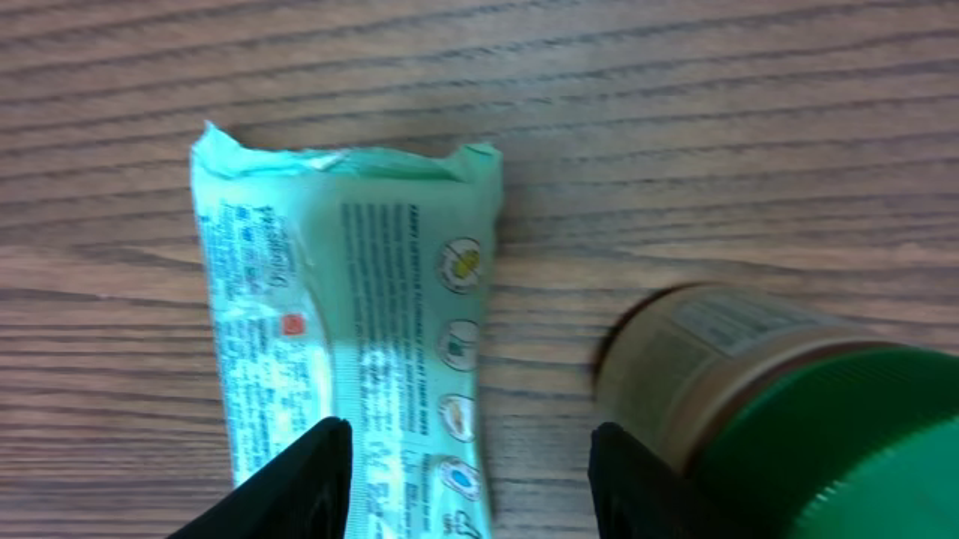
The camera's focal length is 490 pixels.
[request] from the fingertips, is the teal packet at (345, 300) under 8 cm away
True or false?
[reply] true
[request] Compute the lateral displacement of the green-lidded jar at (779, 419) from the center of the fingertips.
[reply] I'd say 0.045 m right.
